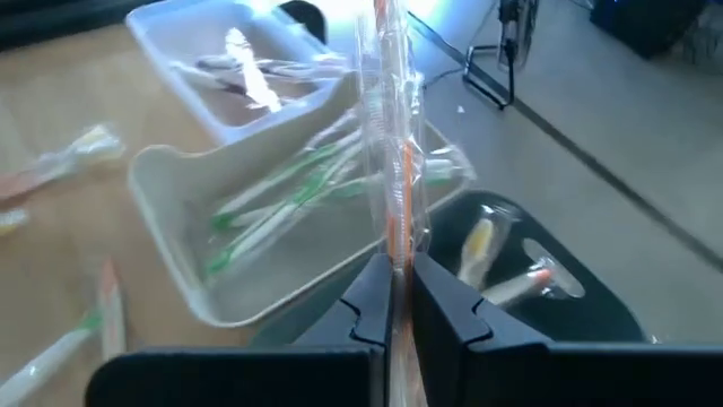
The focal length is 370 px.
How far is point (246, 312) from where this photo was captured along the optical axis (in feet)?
0.847

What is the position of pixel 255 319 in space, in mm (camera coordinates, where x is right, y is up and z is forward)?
(-56, -57, 182)

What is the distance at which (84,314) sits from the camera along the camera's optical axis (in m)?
0.248

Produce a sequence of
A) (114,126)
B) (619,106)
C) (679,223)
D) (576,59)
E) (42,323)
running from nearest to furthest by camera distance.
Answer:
(42,323), (114,126), (679,223), (619,106), (576,59)

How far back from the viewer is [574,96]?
1.828 metres

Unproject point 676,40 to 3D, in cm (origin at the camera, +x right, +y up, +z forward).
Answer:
(177.7, 95.0, 210.8)

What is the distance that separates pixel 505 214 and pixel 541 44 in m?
2.218

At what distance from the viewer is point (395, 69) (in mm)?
107

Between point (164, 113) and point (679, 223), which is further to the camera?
point (679, 223)

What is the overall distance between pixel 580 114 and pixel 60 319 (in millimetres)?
2016

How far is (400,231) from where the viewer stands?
0.327 ft

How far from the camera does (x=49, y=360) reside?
229mm

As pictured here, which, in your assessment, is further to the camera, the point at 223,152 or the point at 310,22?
the point at 310,22

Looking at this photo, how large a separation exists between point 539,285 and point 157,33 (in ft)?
1.266

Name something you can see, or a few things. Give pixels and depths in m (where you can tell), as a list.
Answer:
- clear wrapper (389, 147)
- beige bin (260, 215): 0.269 m
- grey bin (510, 271): 0.251 m

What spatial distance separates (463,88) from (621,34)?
1.199m

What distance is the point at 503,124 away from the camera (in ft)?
5.453

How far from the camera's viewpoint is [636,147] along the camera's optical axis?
1677 millimetres
